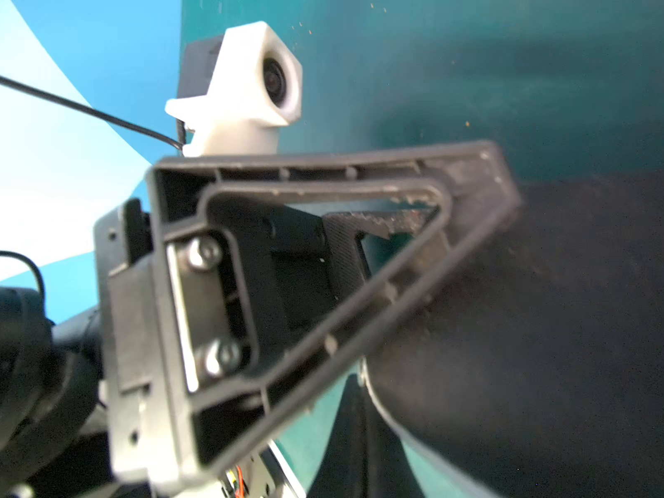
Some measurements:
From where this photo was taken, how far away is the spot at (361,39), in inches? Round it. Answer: Somewhere near 6 in.
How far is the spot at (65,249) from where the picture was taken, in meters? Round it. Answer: 0.52 m, roughly.
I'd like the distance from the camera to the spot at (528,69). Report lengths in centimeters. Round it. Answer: It's 10 cm away.
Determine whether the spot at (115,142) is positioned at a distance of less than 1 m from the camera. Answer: Yes
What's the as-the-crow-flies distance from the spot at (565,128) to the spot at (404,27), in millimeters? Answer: My estimate is 95 mm.
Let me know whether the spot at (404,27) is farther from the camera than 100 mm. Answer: Yes
